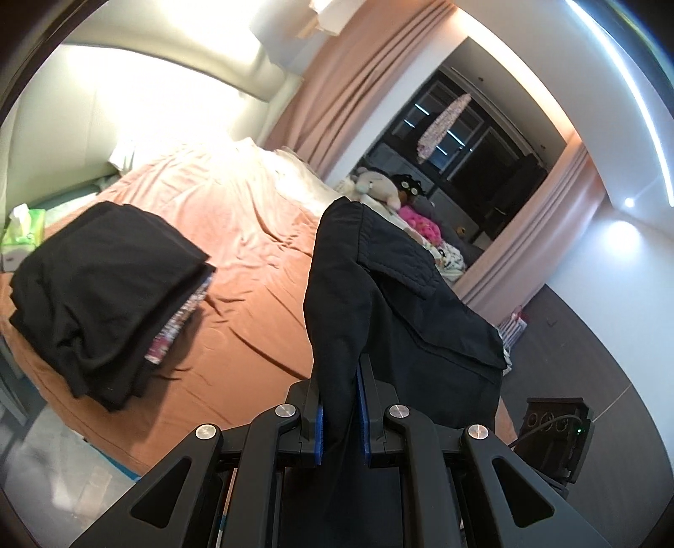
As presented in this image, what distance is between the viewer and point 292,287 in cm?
65.4

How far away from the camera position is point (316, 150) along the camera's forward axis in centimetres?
148.9

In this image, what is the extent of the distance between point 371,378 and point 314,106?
1.748m

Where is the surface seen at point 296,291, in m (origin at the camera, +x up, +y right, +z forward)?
(0.003, -0.102, 0.655)

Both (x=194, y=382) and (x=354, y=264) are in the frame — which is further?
(x=194, y=382)

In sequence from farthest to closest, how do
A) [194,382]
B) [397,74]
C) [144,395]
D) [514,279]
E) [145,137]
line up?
1. [514,279]
2. [397,74]
3. [145,137]
4. [194,382]
5. [144,395]

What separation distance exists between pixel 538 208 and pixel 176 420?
6.718 ft

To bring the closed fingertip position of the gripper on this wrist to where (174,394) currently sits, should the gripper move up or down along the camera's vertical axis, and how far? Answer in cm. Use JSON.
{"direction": "down", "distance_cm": 10.4}

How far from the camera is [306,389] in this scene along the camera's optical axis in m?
0.095

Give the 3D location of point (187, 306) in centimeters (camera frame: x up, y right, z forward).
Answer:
(-1.8, -18.7, 28.6)

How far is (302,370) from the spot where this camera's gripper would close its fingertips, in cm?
36.7

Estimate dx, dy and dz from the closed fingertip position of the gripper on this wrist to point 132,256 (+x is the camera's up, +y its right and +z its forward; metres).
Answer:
(0.074, -0.225, 0.087)

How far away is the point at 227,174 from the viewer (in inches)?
27.02

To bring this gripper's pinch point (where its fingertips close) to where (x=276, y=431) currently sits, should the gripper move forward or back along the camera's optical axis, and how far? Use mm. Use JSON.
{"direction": "back", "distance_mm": 63}

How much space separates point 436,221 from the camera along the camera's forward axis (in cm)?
179.2

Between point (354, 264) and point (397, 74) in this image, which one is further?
point (397, 74)

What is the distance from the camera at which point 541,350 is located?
1528 millimetres

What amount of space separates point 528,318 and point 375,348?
2.330 m

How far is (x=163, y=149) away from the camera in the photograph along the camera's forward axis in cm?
48.2

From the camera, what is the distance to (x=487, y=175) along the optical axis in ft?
6.447

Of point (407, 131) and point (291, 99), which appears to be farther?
point (407, 131)

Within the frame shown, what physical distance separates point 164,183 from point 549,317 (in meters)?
2.450

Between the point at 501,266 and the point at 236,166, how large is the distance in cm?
171.4

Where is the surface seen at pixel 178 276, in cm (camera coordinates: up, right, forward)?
(1.8, -17.8, 25.3)

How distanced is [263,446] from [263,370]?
38.0 centimetres

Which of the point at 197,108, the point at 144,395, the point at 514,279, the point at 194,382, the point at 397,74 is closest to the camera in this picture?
the point at 144,395

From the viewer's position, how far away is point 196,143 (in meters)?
0.560
